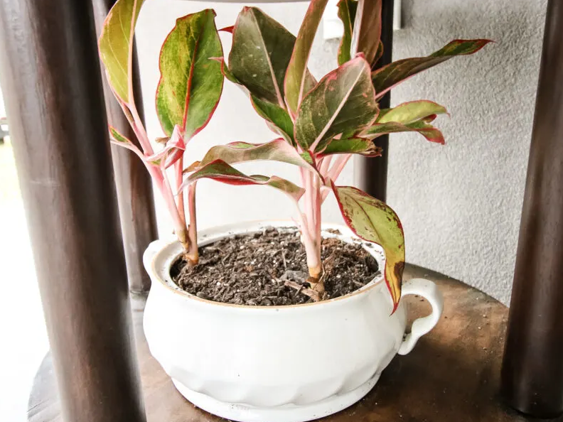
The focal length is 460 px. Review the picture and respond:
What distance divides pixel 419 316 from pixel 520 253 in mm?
238

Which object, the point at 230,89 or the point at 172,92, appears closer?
the point at 172,92

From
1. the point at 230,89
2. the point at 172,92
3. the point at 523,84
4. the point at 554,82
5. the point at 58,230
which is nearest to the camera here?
the point at 58,230

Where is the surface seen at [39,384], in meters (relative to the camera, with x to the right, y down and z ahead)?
(-0.28, 0.20, 0.53)

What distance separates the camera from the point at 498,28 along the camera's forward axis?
2.57 ft

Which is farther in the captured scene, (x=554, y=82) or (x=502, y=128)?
(x=502, y=128)

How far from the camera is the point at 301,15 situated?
1045 millimetres

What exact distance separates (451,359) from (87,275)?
0.42 metres

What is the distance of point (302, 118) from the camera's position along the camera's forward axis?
0.33 metres

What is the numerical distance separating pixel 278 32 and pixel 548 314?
327 millimetres

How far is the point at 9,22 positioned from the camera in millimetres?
267

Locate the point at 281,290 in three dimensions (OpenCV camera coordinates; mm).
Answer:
(0, 75, 439)

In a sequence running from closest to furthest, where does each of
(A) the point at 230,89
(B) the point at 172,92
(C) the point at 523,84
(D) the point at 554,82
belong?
(D) the point at 554,82
(B) the point at 172,92
(C) the point at 523,84
(A) the point at 230,89

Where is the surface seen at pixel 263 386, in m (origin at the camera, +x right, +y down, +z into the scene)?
(-0.02, 0.15, 0.40)

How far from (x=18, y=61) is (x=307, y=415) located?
0.37 m

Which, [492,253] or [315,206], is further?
[492,253]

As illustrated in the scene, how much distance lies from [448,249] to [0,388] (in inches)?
43.2

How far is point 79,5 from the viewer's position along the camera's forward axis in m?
0.27

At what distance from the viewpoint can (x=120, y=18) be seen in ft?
1.09

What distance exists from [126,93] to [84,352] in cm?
22

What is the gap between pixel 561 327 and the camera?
40 centimetres

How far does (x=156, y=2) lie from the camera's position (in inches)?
50.7

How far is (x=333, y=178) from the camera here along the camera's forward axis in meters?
0.43
